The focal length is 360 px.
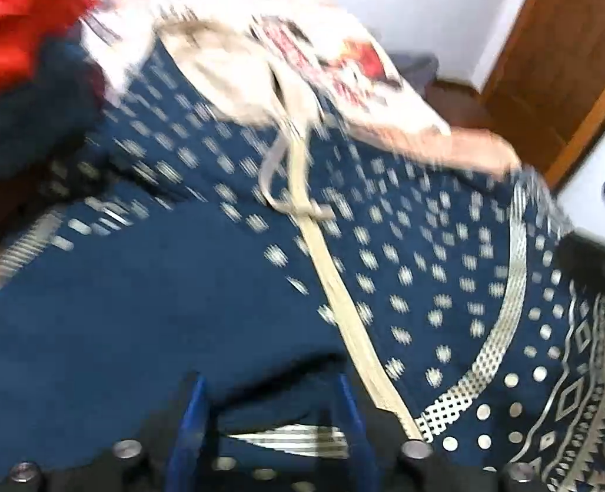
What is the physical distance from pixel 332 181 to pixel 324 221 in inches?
1.84

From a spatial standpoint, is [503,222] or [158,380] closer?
[158,380]

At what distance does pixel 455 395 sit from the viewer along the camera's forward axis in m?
0.168

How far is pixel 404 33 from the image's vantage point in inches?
61.12

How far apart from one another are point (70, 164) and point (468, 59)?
2.260 meters

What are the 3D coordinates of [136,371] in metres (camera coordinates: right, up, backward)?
(-0.080, -0.059, -0.153)

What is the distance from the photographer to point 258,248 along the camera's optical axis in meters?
0.223

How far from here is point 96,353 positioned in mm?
155

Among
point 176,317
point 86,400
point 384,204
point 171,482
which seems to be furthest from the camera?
point 384,204

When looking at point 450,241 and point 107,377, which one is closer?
point 107,377

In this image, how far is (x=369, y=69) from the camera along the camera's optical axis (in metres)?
0.577

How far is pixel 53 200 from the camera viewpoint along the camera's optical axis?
8.52 inches

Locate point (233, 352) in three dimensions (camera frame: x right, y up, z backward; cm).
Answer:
(-3.2, -4.9, -16.2)

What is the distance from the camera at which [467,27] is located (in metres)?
1.607

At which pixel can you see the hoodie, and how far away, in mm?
(391,240), 267 mm

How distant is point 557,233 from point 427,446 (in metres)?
0.296

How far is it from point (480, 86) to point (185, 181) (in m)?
2.255

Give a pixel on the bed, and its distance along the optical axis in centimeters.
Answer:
[396, 103], 53.1 centimeters

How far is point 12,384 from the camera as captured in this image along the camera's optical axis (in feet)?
0.427
